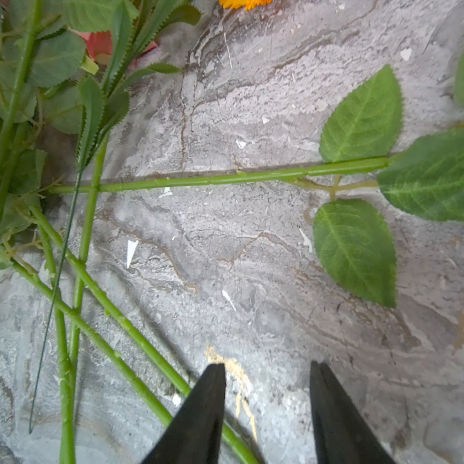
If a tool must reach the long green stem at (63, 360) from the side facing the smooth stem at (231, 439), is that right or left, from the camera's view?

Right.

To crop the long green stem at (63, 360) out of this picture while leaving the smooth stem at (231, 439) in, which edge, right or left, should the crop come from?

Left.

